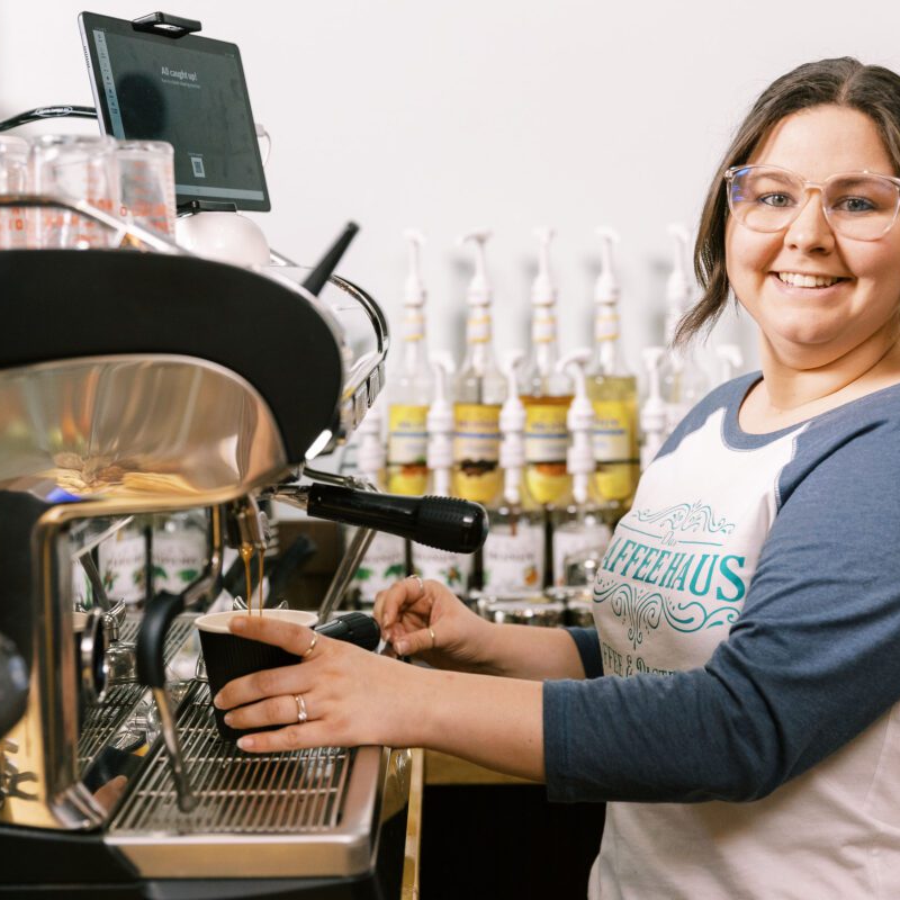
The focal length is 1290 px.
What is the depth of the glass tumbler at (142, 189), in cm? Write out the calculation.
Edges: (144, 140), (149, 228)
Real size ≈ 6.2 cm
Apparent size = sqrt((149 - 144)^2 + (228 - 140)^2) = 88 px
Depth = focal length * real size / apparent size = 1290 * 6.2 / 88 = 90.9 cm
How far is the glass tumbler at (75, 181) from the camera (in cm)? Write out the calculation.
Edges: (76, 134), (76, 248)
Real size ≈ 7.7 cm
Apparent size = 248 - 134 = 114 px
Depth = focal length * real size / apparent size = 1290 * 7.7 / 114 = 87.1 cm
